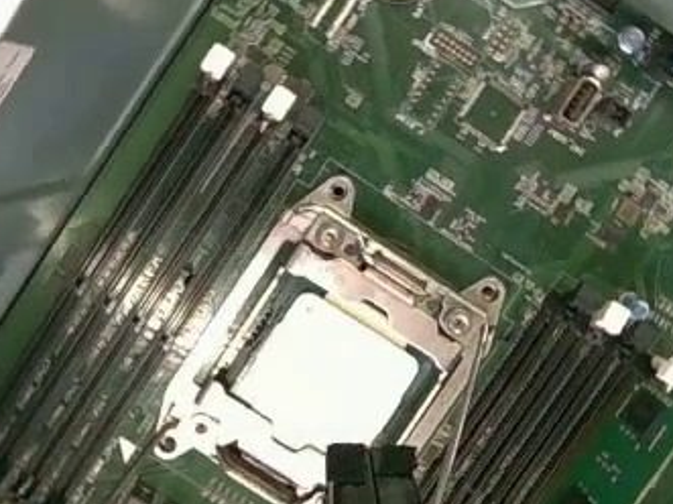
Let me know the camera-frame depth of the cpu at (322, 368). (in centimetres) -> Around 24.4 cm.
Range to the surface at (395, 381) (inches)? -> I'd estimate 9.7 in.
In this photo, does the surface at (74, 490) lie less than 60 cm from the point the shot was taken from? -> yes
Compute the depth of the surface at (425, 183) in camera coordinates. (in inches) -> That's 9.6 in.
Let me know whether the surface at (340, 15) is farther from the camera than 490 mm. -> no
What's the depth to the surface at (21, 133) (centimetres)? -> The camera is 16.0 cm from the surface at (21, 133).
